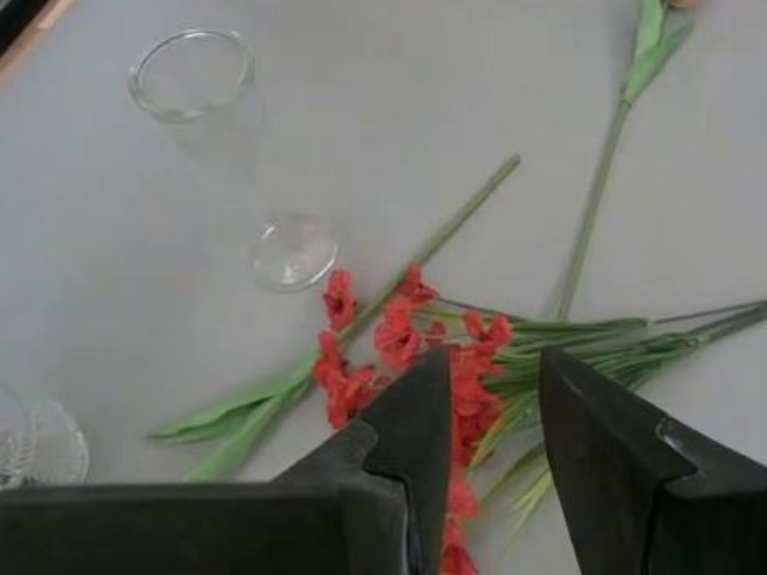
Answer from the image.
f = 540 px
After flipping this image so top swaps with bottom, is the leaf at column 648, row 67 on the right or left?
right
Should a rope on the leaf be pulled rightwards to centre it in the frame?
no
